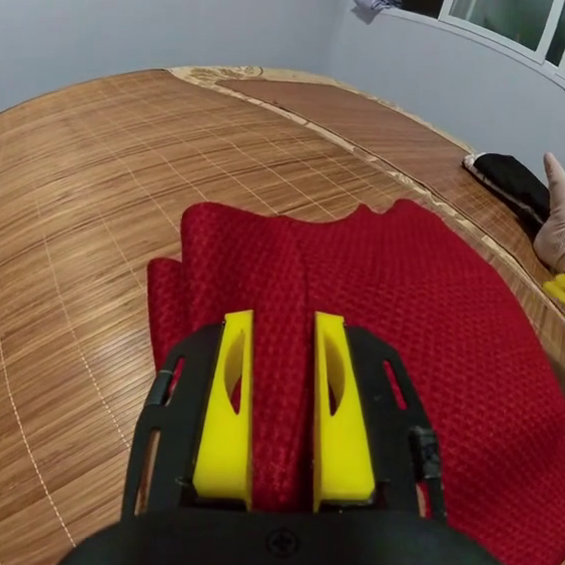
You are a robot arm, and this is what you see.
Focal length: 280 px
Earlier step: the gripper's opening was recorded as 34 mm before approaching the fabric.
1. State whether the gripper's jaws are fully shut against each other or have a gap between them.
Open, with a gap between them.
2. Find the depth of the surface at (95, 172).
~35.9 centimetres
3. Camera distance of the woven bamboo mat at (49, 213)?
~28.4 centimetres
4. what is distance of the surface at (184, 121) to the camera
~53.5 centimetres
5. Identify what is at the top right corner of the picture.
It is a window with a white frame.
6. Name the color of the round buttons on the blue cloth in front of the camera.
The cloth is red, with no buttons visible.
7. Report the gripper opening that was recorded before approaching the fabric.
The recorded gripper opening was 34 mm.
8. Does the surface at (459, 169) fall at a range of less than 30 centimetres from the camera? Reply YES or NO.
NO
